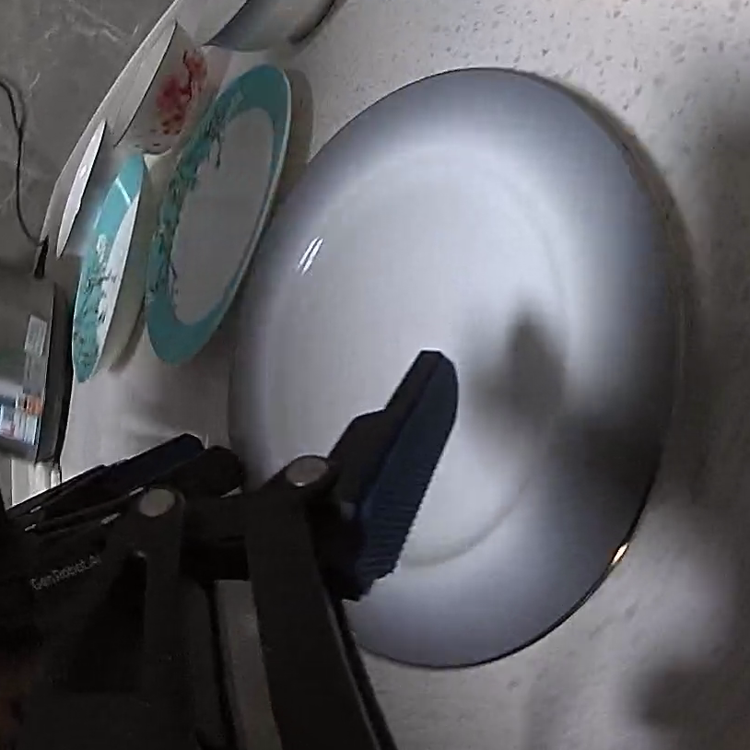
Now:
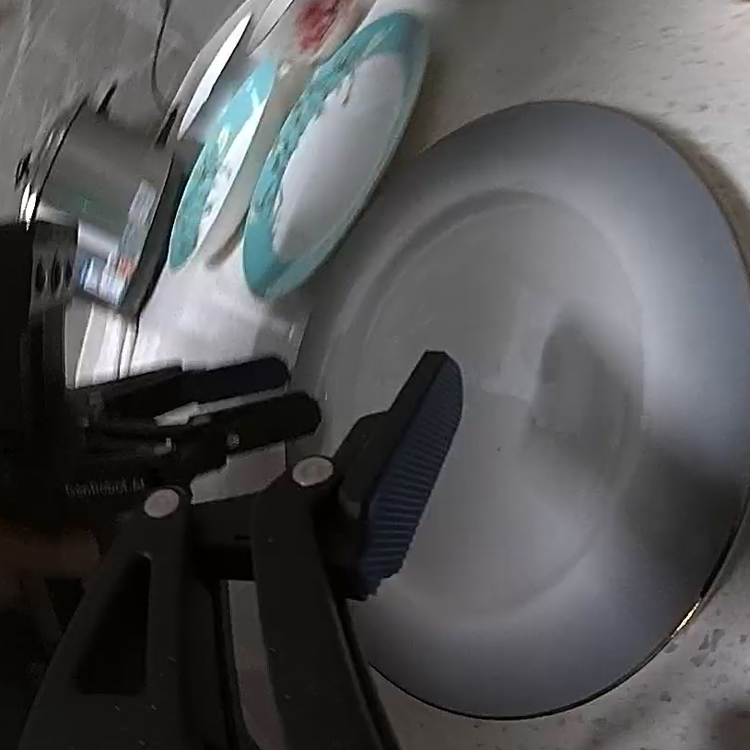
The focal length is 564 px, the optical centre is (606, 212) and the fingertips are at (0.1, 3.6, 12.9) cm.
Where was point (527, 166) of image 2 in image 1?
[414, 139]
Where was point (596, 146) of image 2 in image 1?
[471, 102]
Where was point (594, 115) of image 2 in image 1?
[462, 78]
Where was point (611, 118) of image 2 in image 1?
[477, 75]
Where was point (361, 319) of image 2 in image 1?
[282, 342]
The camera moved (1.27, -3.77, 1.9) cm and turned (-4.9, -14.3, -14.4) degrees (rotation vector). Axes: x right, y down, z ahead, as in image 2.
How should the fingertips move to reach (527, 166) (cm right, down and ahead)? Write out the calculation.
Match in image 1: (414, 139)
Lens distortion: small
With the camera's turn undone = (414, 139) rotated by (4.9, 14.3, 14.4) degrees = (587, 67)
Parallax in y = 67 - 166 = -99 px
Pixels from centre = 67 - 212 = -145 px
Depth = (focal length * move down - pixels from centre * move ahead) / parallax = (564 * (-3.77) - (-145) * 1.9) / (-99) = (-2126.28 - (-275.5)) / (-99) = -1850.78 / (-99) = 18.7 cm
Right of the camera = (x - centre x) * depth / focal length = (527 - 606) * 18.7 / 564 = -2.6 cm
Down from the camera = (y - centre y) * depth / focal length = (166 - 212) * 18.7 / 564 = -1.5 cm
Offset = (right, down, depth) - fingertips = (-2.6, -1.5, 18.7) - (0.1, 3.6, 12.9) = (-2.7, -5.1, 5.8) cm
Would the fingertips close on that exact spot? no
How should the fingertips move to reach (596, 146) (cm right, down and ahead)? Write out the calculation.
Match in image 1: (471, 102)
Lens distortion: small
With the camera's turn undone = (471, 102) rotated by (4.9, 14.3, 14.4) degrees = (649, 41)
Parallax in y = 41 - 146 = -105 px
Pixels from centre = 41 - 212 = -171 px
Depth = (focal length * move down - pixels from centre * move ahead) / parallax = (564 * (-3.77) - (-171) * 1.9) / (-105) = (-2126.28 - (-324.9)) / (-105) = -1801.38 / (-105) = 17.2 cm
Right of the camera = (x - centre x) * depth / focal length = (596 - 606) * 17.2 / 564 = -0.3 cm
Down from the camera = (y - centre y) * depth / focal length = (146 - 212) * 17.2 / 564 = -2.0 cm
Offset = (right, down, depth) - fingertips = (-0.3, -2.0, 17.2) - (0.1, 3.6, 12.9) = (-0.4, -5.6, 4.3) cm
Would the fingertips close on that exact spot? no
